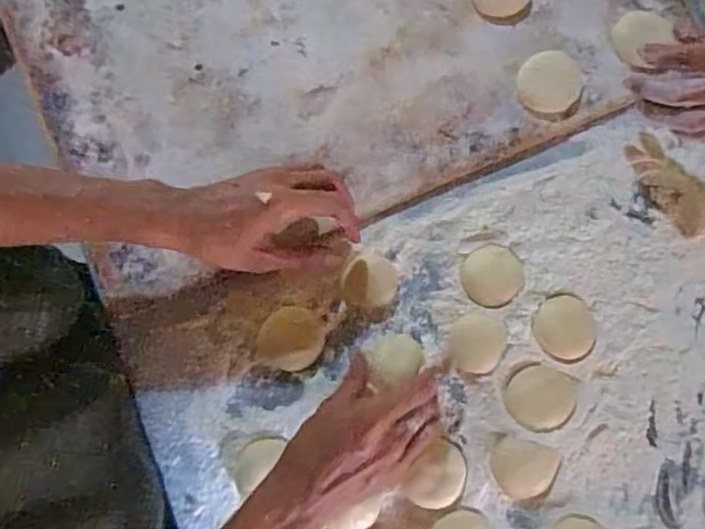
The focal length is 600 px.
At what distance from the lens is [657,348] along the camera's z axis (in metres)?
0.503

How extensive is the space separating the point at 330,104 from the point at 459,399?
29.2 cm

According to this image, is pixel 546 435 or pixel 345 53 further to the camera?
pixel 345 53

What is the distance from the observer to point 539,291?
1.661 ft

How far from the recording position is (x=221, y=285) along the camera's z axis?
544mm

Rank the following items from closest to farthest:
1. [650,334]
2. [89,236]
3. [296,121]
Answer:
1. [89,236]
2. [650,334]
3. [296,121]

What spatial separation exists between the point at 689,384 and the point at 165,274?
46.6 cm

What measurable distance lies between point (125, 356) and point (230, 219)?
0.556 ft

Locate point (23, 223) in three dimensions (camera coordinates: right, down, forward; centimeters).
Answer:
(-22.2, -2.8, 44.3)

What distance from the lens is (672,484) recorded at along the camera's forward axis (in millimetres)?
488

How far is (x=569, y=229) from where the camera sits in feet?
1.722

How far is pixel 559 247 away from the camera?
520mm

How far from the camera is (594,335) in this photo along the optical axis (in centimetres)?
50.0

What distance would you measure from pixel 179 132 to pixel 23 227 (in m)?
0.173

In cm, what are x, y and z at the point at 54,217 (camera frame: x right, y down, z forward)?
(-20.4, -3.3, 44.5)

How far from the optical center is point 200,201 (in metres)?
0.453

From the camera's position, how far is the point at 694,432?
0.493 meters

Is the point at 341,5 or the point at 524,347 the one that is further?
the point at 341,5

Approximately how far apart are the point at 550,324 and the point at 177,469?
33.3 centimetres

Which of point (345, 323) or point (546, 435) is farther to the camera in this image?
point (345, 323)

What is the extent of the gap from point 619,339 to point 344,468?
10.21 inches

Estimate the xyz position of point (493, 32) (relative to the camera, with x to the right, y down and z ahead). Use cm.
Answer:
(13.5, -22.0, 55.8)

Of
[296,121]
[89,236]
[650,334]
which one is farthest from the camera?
[296,121]
